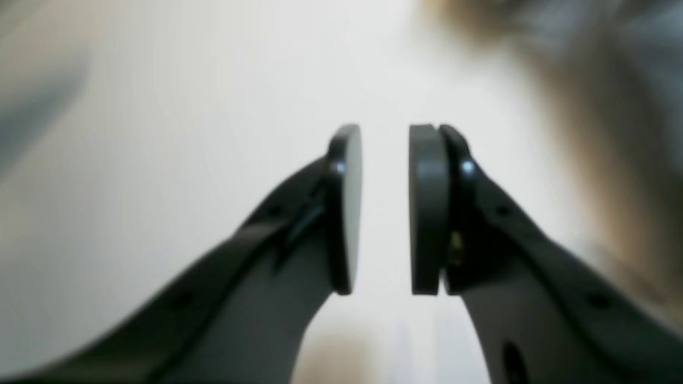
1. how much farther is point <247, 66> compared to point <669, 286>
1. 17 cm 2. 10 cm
1
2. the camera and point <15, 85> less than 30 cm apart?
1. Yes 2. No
2
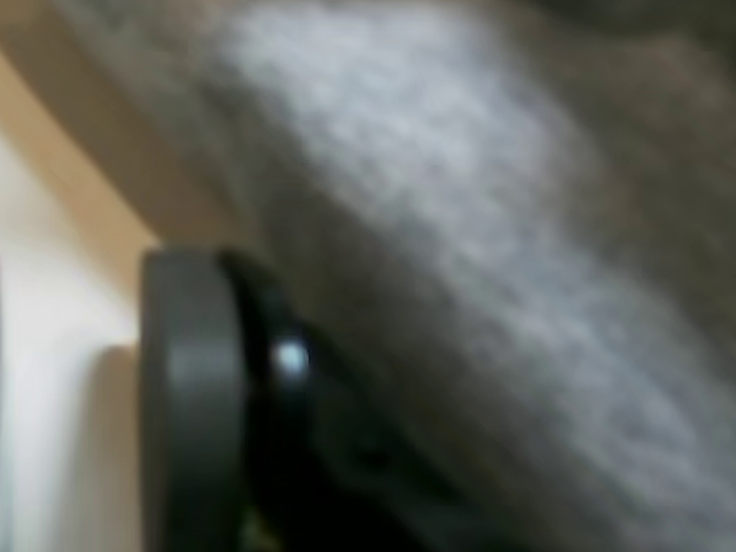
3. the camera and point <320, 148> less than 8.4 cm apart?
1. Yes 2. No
2
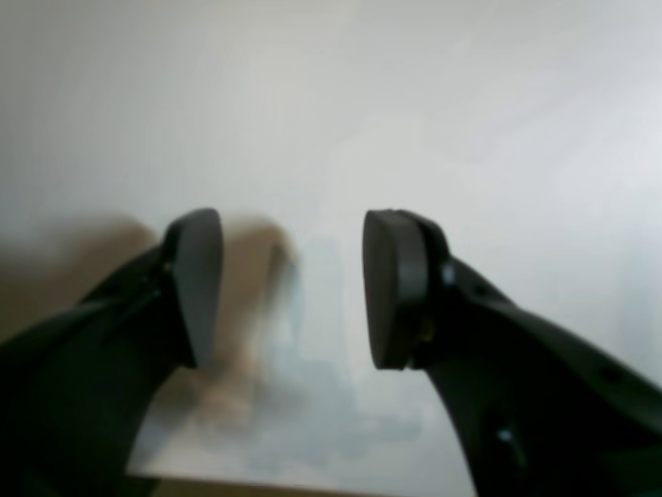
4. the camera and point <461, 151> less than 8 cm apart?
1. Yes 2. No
2
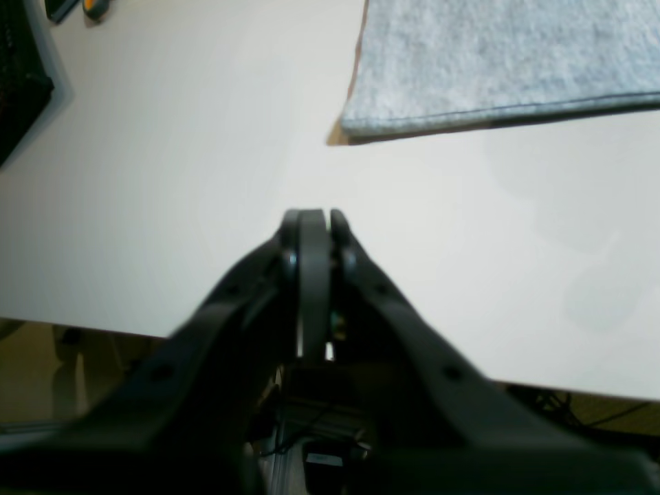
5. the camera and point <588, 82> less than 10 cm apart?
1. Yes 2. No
2
